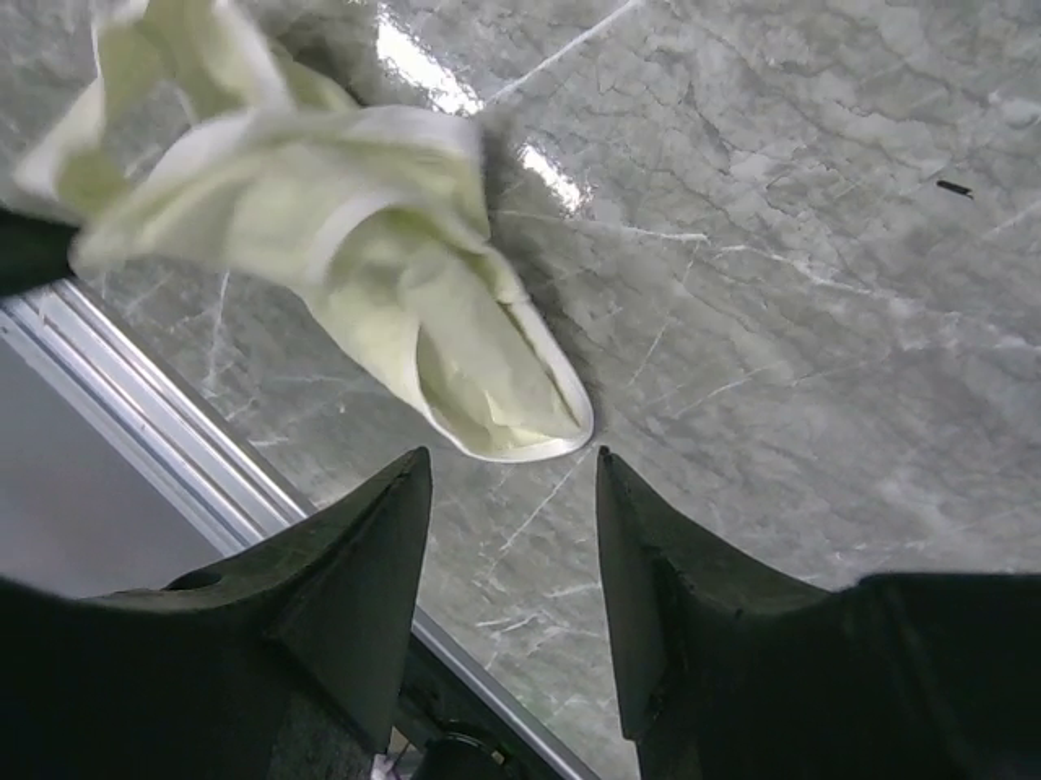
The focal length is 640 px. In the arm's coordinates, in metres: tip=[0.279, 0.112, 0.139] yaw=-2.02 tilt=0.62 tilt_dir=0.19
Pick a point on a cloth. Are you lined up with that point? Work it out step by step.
Cloth: pixel (304, 190)
Spot straight below the gripper: (647, 322)
Gap right in the picture: about -0.100 m
Gap up in the picture: about 0.054 m
Picture right, in the arm's axes = (cos(yaw), sin(yaw)) = (cos(-2.02), sin(-2.02)) = (-0.434, -0.901)
Picture up, in the arm's axes = (-sin(yaw), cos(yaw)) = (0.901, -0.434)
Move = gap right * picture right + gap up * picture up = -0.100 * (-0.434, -0.901) + 0.054 * (0.901, -0.434) = (0.092, 0.067) m
Goal = tip + move = (0.279, 0.112) + (0.092, 0.067) = (0.371, 0.179) m
Length of the move = sqrt(0.092^2 + 0.067^2) = 0.114 m
Lined up (within 0.02 m)? 0.114 >= 0.02, so no
